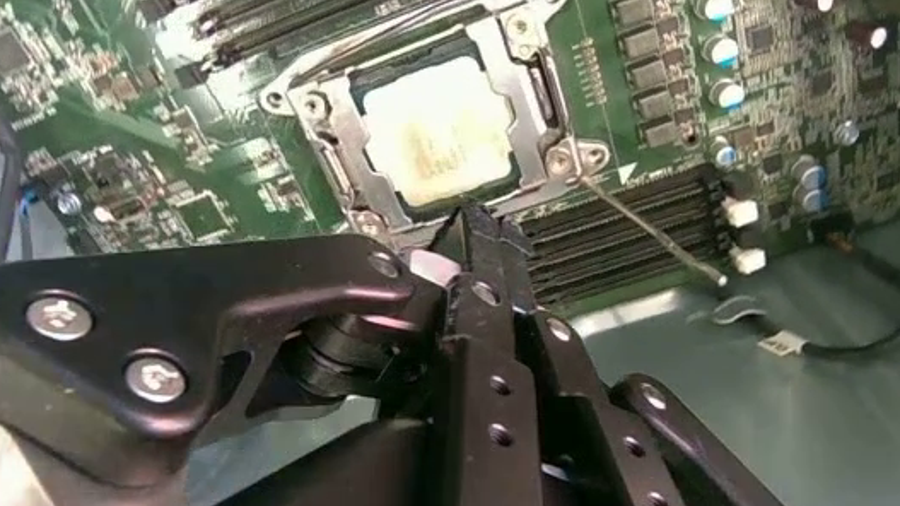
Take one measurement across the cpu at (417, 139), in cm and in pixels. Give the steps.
True size ≈ 4.7 cm
Opposite edges: (368, 157), (504, 109)
Size in the image = √((504 - 368)² + (157 - 109)²) = 144 px
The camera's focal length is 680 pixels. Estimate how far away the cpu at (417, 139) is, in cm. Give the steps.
Distance = focal length × true size / size in the image = 680 × 4.7 / 144 = 22.2 cm
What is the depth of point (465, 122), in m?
0.218
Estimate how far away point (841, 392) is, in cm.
20.1
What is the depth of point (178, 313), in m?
0.079
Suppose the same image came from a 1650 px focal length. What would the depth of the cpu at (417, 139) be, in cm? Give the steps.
Distance = focal length × true size / size in the image = 1650 × 4.7 / 144 = 53.9 cm
